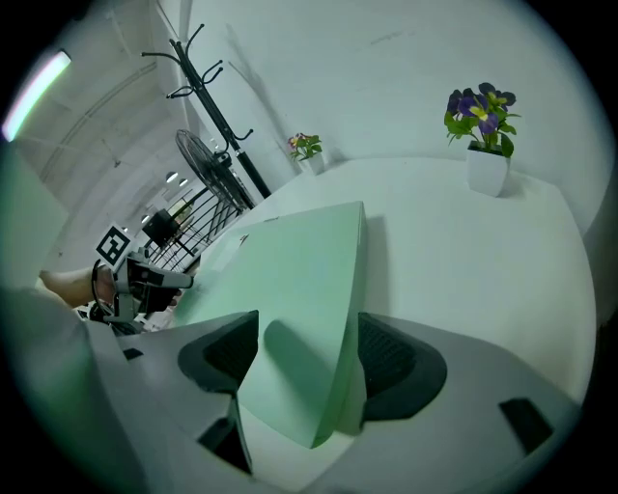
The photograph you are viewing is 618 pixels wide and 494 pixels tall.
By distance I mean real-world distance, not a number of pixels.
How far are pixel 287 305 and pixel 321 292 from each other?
1.07 inches

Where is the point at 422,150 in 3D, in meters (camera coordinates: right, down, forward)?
(0.285, -0.234, 0.274)

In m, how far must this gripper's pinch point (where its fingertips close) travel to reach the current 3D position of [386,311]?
0.08

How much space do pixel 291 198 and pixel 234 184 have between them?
3.207 ft

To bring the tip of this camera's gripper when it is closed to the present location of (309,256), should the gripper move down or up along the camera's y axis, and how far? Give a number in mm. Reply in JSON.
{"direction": "up", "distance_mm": 43}

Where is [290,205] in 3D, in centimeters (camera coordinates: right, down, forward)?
(-5.3, -10.7, 40.0)

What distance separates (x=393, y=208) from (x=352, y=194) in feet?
0.35

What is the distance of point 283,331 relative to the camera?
0.09 metres

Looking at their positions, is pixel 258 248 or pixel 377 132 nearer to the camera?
pixel 258 248

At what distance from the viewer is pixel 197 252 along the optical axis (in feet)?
8.68

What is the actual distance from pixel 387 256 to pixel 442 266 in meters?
0.06

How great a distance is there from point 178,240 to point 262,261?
3111 millimetres

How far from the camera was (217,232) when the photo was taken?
315.4 centimetres

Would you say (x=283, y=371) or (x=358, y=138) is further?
(x=358, y=138)

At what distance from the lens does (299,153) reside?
448mm

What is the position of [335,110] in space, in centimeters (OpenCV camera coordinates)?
(8.3, -42.2, 36.1)

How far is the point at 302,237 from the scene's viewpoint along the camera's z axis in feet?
0.45

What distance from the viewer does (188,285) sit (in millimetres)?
205

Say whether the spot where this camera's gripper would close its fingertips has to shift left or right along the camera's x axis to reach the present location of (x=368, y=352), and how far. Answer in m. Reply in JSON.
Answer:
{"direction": "right", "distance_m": 0.040}

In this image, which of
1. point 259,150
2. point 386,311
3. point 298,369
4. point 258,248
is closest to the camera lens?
point 298,369

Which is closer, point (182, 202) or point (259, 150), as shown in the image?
point (259, 150)

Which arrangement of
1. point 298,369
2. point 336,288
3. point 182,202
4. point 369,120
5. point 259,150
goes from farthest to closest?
point 182,202
point 259,150
point 369,120
point 336,288
point 298,369

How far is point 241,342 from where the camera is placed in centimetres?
6.6

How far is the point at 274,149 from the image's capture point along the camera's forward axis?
74.9 centimetres

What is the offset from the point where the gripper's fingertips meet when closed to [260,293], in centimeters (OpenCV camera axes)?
(-3.4, -1.1, 0.9)

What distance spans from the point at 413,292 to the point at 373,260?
60 millimetres

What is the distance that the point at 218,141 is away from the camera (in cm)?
130.5
